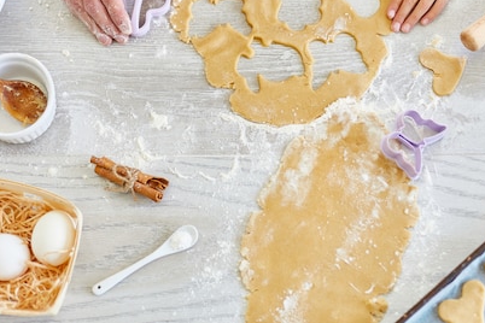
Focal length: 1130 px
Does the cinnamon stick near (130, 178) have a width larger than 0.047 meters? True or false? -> false
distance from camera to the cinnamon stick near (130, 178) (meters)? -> 1.209 meters
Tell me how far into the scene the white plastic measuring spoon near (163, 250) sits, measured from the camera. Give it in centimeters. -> 119.0 centimeters
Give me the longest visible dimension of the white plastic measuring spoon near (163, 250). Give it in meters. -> 0.128 meters
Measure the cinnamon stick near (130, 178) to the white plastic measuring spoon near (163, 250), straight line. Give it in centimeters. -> 8.4 centimeters
